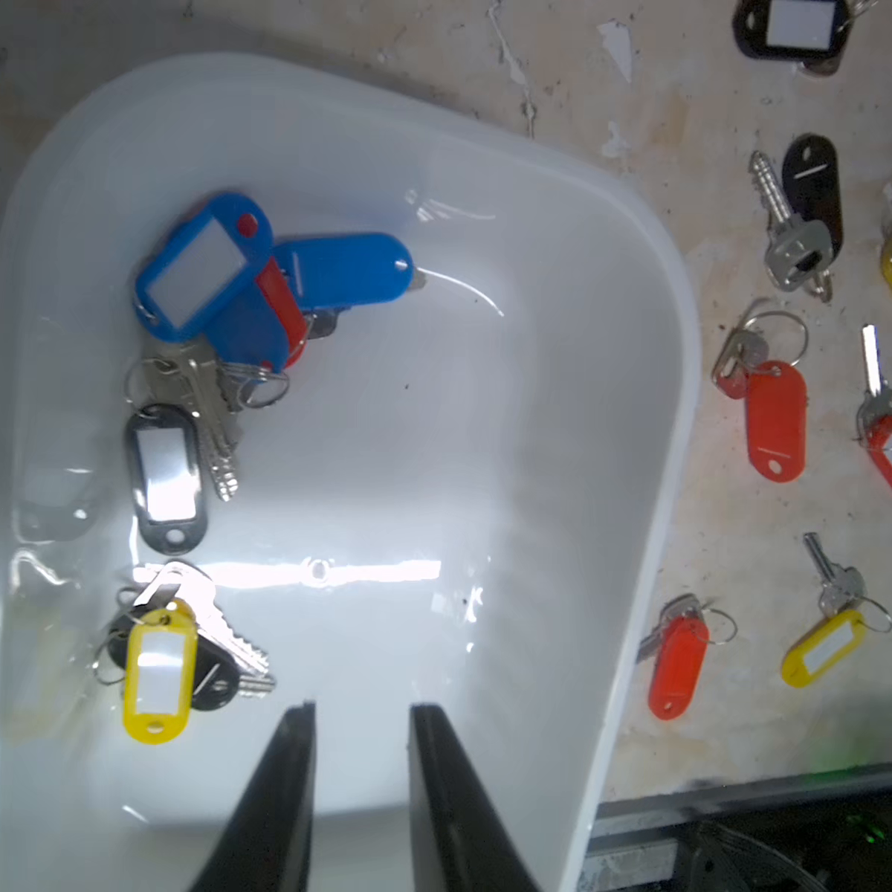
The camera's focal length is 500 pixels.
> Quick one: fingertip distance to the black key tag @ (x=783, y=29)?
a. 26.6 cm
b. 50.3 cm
a.
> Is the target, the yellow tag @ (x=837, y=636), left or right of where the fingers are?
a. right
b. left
a.
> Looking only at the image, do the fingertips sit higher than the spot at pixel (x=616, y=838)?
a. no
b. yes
b.
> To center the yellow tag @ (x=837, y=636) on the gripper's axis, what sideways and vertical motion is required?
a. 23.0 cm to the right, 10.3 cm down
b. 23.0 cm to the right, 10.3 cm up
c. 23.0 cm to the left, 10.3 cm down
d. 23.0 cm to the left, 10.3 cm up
a.
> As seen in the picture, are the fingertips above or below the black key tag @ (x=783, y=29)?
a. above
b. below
b.
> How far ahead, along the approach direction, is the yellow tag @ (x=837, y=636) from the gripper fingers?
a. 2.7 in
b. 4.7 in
b.
